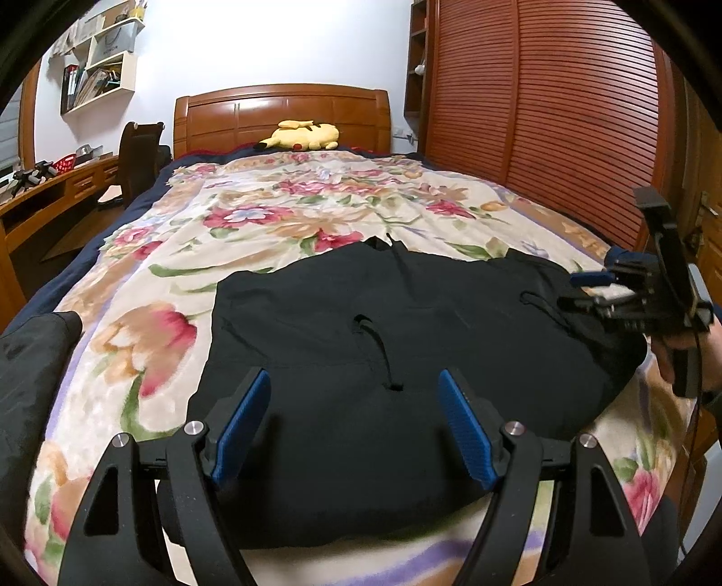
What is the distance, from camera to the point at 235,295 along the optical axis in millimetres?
250

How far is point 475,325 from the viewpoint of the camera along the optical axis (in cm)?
23.2

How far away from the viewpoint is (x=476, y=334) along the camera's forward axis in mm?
222

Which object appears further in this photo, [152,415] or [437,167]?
[437,167]

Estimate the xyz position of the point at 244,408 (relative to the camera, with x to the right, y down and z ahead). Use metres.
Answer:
(-0.036, 0.035, 0.082)

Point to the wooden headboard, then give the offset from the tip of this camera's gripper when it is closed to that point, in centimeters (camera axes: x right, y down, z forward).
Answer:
(282, 113), offset (-40.3, -110.4, 113.5)

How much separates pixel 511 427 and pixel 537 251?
543 millimetres

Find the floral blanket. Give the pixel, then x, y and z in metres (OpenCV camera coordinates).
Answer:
(271, 217), at (-0.166, -0.172, 0.522)

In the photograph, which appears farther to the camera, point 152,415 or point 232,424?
point 152,415

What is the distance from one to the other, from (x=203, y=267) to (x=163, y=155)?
128.2cm

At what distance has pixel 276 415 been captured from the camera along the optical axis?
0.476 ft

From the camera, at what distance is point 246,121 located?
1216 mm

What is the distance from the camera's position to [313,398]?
0.16 meters

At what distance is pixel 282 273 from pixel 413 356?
159mm

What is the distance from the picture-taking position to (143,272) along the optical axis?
12.71 inches

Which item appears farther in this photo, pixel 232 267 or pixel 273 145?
pixel 273 145

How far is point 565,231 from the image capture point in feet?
1.77

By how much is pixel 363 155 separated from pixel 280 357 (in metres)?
1.44

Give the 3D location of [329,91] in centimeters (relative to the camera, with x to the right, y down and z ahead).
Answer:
(-14.7, -125.6, 129.9)
